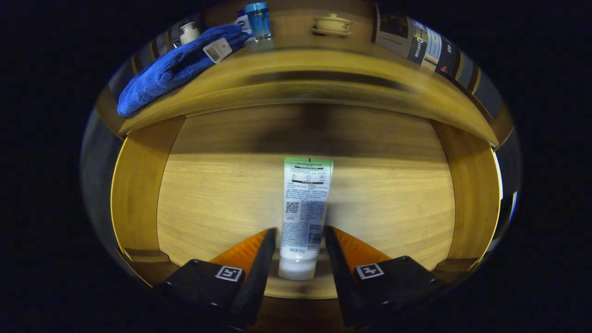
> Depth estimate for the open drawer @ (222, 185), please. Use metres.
0.176 metres
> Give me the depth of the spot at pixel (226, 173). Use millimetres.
180 millimetres
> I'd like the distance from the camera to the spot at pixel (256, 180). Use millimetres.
177 millimetres
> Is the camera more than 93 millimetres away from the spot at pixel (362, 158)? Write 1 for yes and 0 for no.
1
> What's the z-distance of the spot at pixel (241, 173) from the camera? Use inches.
7.1 inches
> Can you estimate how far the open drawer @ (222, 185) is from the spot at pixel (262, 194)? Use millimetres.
56 millimetres
